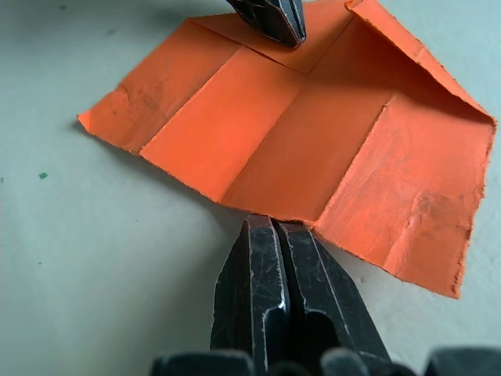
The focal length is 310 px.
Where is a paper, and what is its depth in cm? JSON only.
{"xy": [347, 135], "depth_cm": 10.8}
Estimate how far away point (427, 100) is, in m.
0.115
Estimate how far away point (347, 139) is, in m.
0.107
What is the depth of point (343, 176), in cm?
9.8
